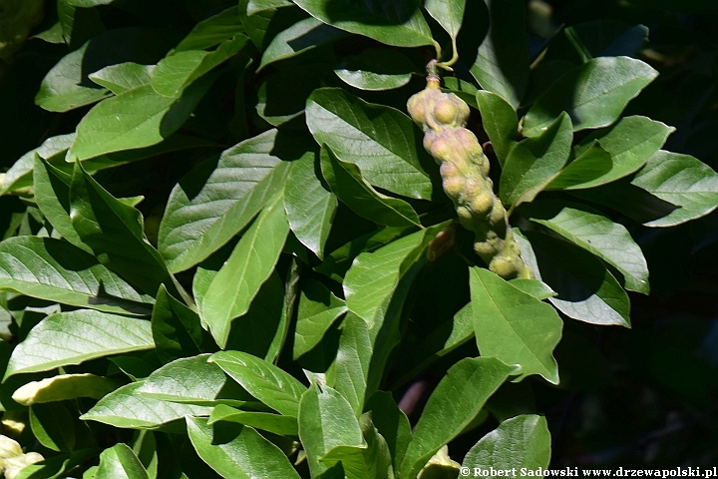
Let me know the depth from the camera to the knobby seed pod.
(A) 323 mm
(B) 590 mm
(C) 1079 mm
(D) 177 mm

B

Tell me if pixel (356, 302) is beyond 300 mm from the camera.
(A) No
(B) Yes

B

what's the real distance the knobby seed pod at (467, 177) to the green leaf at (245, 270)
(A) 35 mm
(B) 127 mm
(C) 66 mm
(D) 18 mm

B

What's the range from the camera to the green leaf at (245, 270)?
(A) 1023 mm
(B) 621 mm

B

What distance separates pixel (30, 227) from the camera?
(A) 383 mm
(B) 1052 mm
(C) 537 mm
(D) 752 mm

D

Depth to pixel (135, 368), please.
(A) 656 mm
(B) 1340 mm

A

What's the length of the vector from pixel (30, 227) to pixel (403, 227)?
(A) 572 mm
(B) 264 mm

B

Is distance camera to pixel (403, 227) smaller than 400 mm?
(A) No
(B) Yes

A

